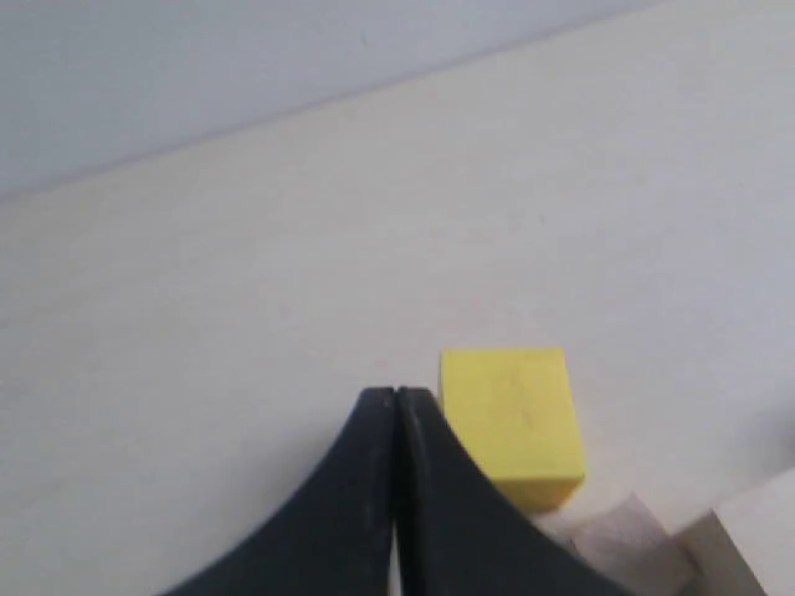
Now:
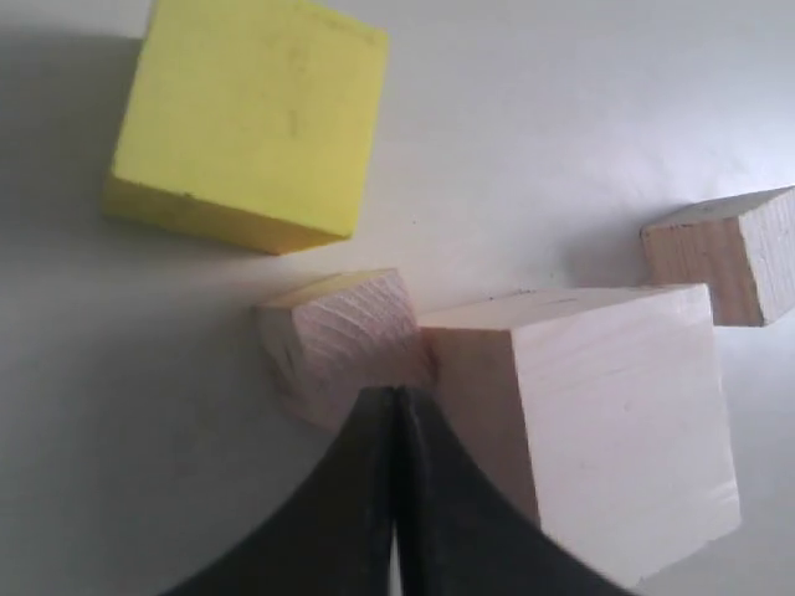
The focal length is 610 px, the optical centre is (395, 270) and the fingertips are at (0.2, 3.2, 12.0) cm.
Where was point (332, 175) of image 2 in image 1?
[560, 441]
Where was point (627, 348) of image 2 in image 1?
out of view
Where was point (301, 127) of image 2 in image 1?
[531, 419]
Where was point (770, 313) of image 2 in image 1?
out of view
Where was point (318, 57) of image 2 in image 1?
[526, 377]
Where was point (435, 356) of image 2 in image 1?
[692, 556]
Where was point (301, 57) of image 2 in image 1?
[517, 380]
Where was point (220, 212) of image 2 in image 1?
[508, 481]
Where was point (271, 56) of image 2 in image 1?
[501, 385]
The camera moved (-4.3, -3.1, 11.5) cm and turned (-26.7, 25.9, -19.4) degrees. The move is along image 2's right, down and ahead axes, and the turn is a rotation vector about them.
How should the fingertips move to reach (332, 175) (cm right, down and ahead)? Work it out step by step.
Same point in image 1: (560, 441)
Lens distortion: small
Without the rotation = (560, 441) rotated by (26.7, -25.9, 19.4) degrees = (263, 148)
Parallax in x = 263 - 332 = -69 px
Pixels from centre = 263 - 395 = -132 px
Depth = (focal length * move right - pixels from centre * move ahead) / parallax = (610 * (-4.3) - (-132) * 11.5) / (-69) = (-2623 - (-1518)) / (-69) = -1105 / (-69) = 16.0 cm
Right of the camera = (x - centre x) * depth / focal length = (332 - 395) * 16.0 / 610 = -1.7 cm
Down from the camera = (y - centre y) * depth / focal length = (175 - 270) * 16.0 / 610 = -2.5 cm
Offset = (right, down, depth) - fingertips = (-1.7, -2.5, 16.0) - (0.2, 3.2, 12.0) = (-1.9, -5.7, 4.0) cm
If I closed now, would that point be between the fingertips? no
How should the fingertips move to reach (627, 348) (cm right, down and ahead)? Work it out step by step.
Same point in image 1: out of view, so can't triangulate
Depth by eye ~ 17.8 cm
Right of the camera = (x - centre x) * depth / focal length = (627 - 395) * 17.8 / 610 = 6.8 cm
Down from the camera = (y - centre y) * depth / focal length = (348 - 270) * 17.8 / 610 = 2.3 cm
Offset = (right, down, depth) - fingertips = (6.8, 2.3, 17.8) - (0.2, 3.2, 12.0) = (6.6, -0.9, 5.8) cm
If I closed now, would that point be between the fingertips? no
